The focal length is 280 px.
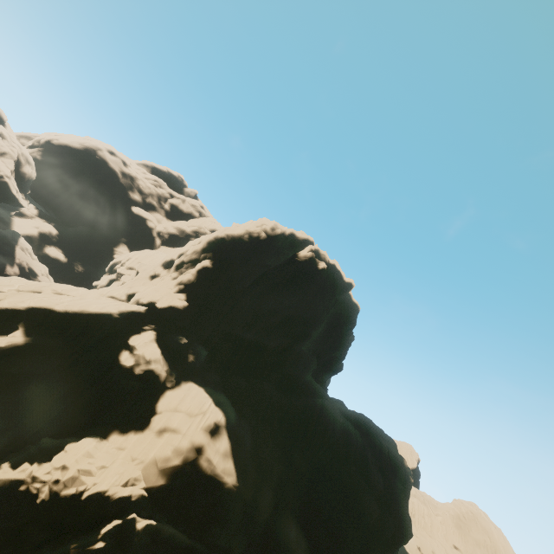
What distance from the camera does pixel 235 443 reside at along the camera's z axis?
26562 millimetres

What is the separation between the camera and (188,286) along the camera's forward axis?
1332 inches

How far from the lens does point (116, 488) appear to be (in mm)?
19047

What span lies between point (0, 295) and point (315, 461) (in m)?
38.6

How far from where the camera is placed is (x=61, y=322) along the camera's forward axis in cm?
2361

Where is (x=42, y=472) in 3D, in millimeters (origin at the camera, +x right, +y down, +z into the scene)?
(-15387, 12828, 18203)

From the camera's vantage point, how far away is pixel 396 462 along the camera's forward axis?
3784cm

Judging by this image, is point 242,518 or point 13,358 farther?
point 242,518

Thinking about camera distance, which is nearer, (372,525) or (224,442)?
(224,442)

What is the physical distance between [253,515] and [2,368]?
24081 mm

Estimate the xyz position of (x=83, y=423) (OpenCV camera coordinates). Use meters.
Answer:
(-16.15, 12.25, 23.12)

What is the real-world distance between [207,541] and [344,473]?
18213mm

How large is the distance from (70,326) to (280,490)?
27037mm

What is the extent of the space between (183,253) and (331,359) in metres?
30.6

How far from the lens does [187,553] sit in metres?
21.7

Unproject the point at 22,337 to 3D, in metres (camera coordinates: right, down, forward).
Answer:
(-19.76, 4.68, 21.55)

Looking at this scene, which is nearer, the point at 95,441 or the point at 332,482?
the point at 95,441

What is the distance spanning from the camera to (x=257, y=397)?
111ft

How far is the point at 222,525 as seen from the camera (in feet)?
76.0

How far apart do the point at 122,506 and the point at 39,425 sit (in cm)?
899

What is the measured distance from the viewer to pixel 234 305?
120 feet

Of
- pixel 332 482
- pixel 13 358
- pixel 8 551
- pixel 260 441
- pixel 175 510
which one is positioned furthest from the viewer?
pixel 332 482

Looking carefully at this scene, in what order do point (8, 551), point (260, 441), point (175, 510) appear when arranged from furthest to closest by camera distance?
point (260, 441) > point (175, 510) > point (8, 551)
